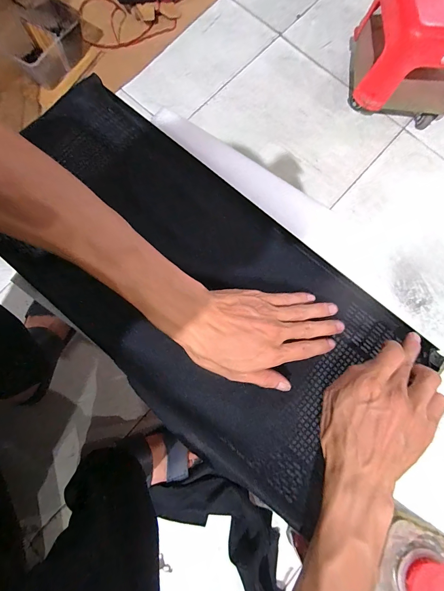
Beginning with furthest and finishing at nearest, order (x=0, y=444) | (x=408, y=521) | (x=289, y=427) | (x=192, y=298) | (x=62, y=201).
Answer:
(x=0, y=444) → (x=408, y=521) → (x=289, y=427) → (x=192, y=298) → (x=62, y=201)

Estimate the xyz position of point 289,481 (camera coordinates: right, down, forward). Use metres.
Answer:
(0.068, 0.192, 0.302)

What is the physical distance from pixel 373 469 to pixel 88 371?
0.519m

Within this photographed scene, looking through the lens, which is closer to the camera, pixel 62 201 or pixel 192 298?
pixel 62 201

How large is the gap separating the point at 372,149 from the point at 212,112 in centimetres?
39.3

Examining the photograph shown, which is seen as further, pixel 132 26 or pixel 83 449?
pixel 132 26

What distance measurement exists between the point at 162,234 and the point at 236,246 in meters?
0.089

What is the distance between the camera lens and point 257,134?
2.346 ft

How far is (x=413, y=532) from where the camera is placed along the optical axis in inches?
13.79

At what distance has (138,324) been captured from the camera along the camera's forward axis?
330 mm

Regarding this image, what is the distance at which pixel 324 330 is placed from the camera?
0.315m

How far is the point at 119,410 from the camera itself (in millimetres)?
575

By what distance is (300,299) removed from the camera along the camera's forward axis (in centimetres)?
32.3

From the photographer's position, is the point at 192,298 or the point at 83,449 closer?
the point at 192,298

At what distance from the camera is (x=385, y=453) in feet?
0.832

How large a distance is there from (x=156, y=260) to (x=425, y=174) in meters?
0.761

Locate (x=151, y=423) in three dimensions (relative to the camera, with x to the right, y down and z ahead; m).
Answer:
(-0.143, 0.257, 0.575)

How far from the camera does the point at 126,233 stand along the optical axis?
0.240 metres

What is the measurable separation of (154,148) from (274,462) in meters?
0.385

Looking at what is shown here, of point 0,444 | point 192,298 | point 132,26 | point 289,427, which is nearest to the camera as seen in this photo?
point 192,298

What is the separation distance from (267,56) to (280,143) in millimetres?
246

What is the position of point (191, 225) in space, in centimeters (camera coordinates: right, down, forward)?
(-3.8, -8.2, 35.2)

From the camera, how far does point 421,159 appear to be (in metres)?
0.741
